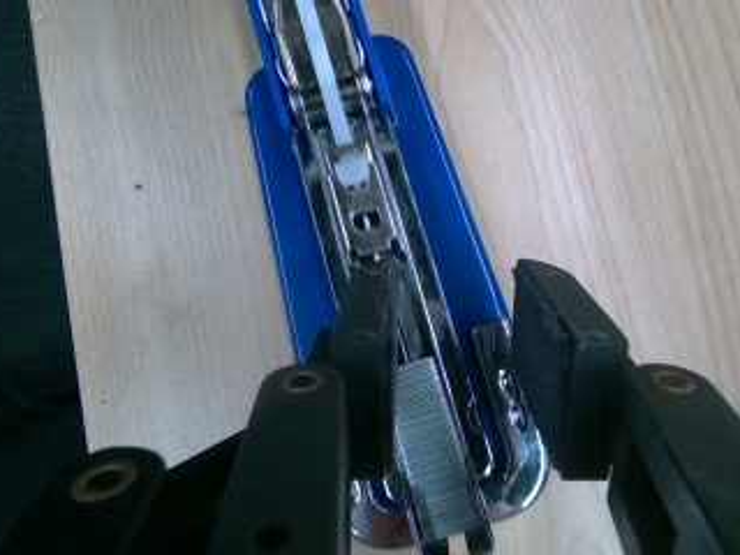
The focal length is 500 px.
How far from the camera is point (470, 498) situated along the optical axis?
4.33 inches

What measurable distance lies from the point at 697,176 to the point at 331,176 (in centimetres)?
10.6

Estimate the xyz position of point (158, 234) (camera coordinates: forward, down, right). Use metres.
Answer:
(0.149, -0.012, -0.060)

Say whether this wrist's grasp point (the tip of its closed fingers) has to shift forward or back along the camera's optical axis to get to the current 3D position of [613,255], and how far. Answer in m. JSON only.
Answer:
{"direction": "forward", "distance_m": 0.026}

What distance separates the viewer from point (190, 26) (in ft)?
0.509

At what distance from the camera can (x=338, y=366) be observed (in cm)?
7.5

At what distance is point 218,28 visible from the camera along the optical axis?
154mm

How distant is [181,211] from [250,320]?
3.7 centimetres

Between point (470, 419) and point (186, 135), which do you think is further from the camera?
point (186, 135)

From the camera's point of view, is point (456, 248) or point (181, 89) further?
point (181, 89)

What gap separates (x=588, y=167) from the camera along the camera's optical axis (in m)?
0.140

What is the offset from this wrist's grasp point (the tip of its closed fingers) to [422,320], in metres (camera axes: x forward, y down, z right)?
(0.008, 0.004, -0.007)

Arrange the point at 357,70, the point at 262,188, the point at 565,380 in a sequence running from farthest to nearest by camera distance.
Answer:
the point at 262,188
the point at 357,70
the point at 565,380

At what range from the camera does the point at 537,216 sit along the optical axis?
140 mm

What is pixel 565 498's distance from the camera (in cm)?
13.2

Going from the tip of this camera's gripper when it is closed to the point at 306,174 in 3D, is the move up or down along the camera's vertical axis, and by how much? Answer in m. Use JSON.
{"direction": "up", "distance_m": 0.032}

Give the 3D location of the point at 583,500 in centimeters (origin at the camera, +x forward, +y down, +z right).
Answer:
(13.1, 6.1, 5.8)

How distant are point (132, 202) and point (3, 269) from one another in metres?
0.092

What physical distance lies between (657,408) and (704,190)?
10.5cm

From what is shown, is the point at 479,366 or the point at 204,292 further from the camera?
the point at 204,292

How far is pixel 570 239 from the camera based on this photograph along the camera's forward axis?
0.139m

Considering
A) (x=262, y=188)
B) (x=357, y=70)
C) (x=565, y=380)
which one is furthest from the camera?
(x=262, y=188)

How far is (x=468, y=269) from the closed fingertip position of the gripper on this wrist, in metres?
0.021

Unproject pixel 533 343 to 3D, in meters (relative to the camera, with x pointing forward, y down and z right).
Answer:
(0.084, 0.011, 0.028)

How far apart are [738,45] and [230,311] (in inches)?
6.64

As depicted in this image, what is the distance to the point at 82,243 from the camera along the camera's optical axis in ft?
0.495

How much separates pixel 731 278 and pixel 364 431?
0.120 m
